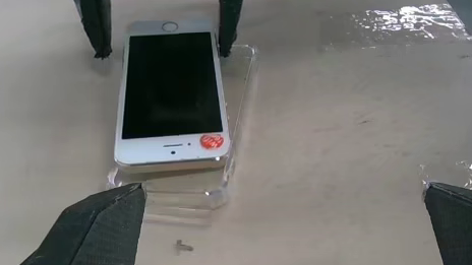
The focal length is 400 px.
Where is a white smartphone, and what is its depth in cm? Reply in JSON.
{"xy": [173, 126], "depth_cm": 19.4}
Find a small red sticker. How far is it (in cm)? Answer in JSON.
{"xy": [211, 141], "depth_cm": 18.7}
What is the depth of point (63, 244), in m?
0.067
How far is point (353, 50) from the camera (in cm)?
23.7
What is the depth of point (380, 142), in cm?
19.2
